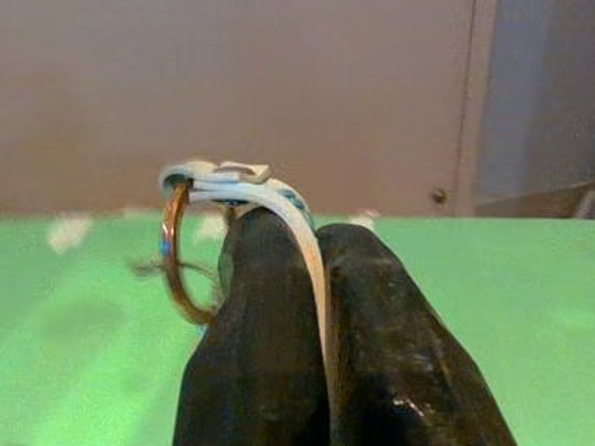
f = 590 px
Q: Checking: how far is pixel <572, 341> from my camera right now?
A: roughly 0.368 m
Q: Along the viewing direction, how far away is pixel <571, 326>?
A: roughly 0.378 m
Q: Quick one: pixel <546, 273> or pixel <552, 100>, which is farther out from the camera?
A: pixel <552, 100>
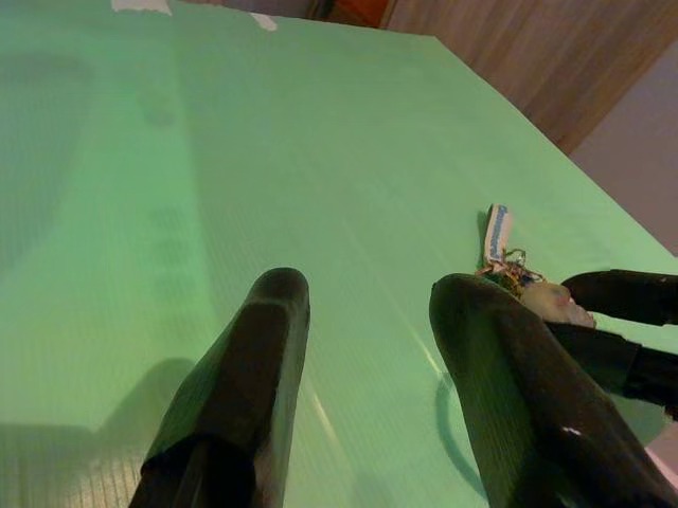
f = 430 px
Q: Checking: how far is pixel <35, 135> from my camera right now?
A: roughly 0.208 m
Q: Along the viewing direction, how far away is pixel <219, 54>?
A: roughly 0.321 m
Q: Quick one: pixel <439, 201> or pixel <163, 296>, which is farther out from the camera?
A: pixel <439, 201>
